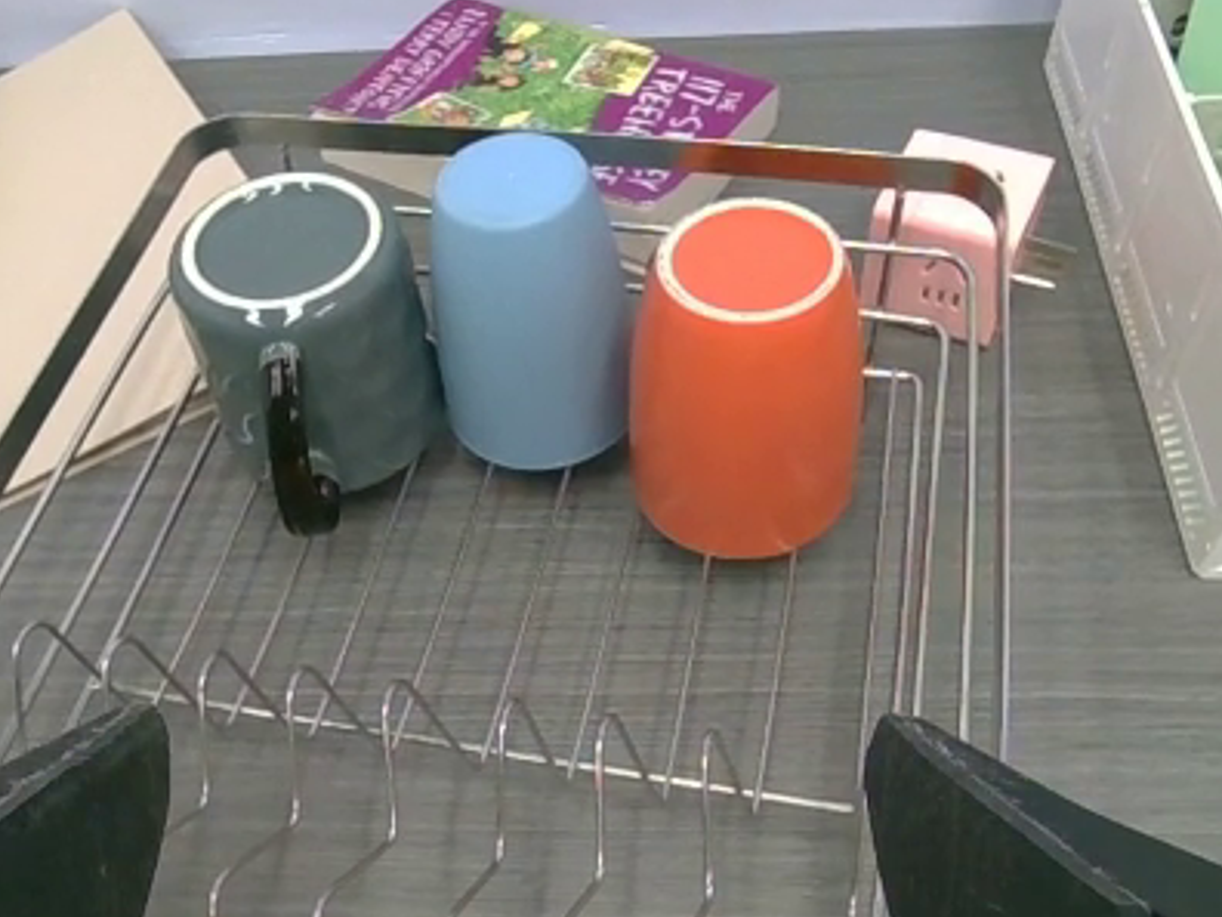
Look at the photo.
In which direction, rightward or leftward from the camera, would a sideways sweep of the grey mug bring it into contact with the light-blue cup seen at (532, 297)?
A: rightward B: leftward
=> A
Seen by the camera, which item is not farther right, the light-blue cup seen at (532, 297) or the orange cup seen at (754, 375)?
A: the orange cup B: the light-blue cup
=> B
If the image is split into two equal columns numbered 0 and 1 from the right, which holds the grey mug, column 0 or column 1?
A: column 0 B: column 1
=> B
